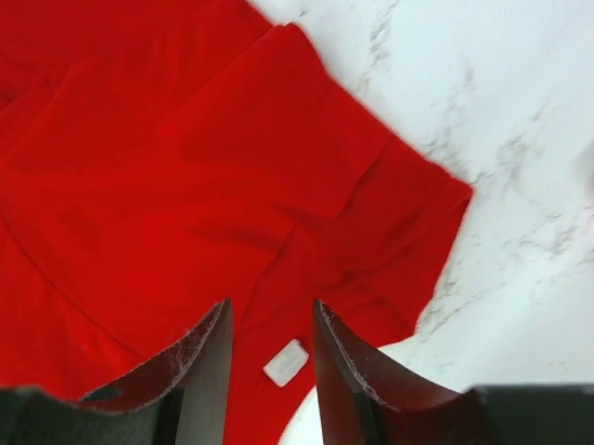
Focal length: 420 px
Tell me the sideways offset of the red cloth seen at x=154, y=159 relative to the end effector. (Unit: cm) 6.2 cm left.
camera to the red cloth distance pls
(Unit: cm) ~22.3 cm.
